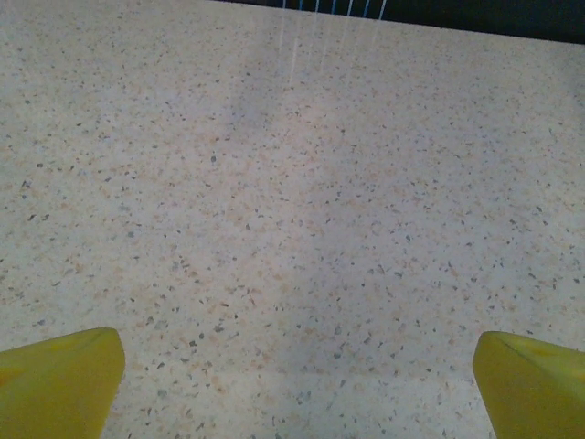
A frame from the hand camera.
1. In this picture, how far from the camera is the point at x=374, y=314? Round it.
Around 17 cm
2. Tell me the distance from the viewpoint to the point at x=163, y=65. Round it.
Around 29 cm
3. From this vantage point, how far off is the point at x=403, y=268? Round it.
Around 19 cm
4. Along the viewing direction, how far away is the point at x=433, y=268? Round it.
Around 19 cm
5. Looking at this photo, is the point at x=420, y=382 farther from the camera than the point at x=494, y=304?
Nope
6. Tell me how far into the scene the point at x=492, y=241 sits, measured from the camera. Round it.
Around 21 cm
